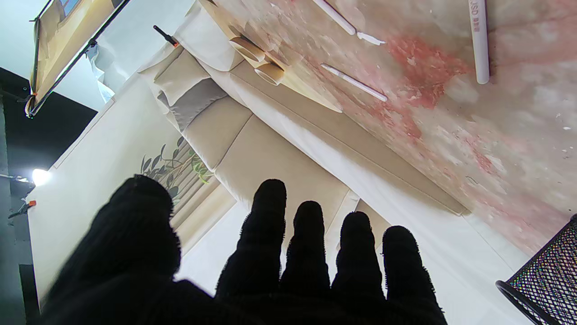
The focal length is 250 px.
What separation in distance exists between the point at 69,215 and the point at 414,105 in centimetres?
113.5

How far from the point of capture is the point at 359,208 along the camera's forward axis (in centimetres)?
55.6

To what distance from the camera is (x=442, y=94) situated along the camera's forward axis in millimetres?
245

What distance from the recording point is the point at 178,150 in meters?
0.799

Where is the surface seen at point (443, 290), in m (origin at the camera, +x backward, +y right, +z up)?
(-0.458, 0.284, -0.232)

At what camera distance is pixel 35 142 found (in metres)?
2.673

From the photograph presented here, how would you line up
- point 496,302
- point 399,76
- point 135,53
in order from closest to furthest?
point 399,76 → point 496,302 → point 135,53

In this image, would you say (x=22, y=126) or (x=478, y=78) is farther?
(x=22, y=126)

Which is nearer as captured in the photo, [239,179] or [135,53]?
[239,179]

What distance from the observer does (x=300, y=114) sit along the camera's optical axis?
687mm

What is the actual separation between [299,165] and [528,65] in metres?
0.513

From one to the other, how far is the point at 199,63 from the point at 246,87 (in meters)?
0.251

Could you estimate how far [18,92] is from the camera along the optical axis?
8.656 feet

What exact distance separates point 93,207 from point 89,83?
8.802 ft

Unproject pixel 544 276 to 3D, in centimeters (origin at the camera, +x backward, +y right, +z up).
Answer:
(-20.6, 21.6, -9.4)

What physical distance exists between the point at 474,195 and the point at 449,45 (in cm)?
30.5

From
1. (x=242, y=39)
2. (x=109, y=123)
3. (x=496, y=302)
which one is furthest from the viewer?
(x=109, y=123)

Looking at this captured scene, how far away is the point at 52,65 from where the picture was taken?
146.7cm

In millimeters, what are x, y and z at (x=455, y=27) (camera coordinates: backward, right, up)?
(-170, 114, 97)

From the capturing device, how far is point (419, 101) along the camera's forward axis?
293mm

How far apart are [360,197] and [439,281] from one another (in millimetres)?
217

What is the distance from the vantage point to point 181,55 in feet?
3.248

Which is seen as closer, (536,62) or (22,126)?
(536,62)
